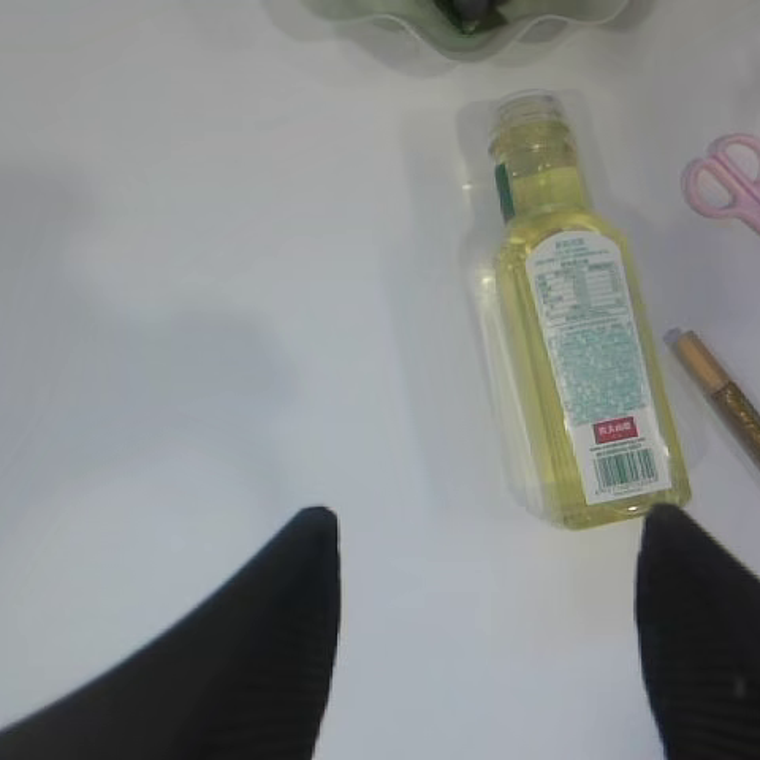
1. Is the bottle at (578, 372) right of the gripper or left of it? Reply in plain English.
Right!
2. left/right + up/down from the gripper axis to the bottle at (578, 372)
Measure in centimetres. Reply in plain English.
Go 4.0 cm to the right and 5.4 cm down.
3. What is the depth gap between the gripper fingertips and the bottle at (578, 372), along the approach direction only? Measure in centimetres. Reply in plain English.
The bottle at (578, 372): 20.7 cm.
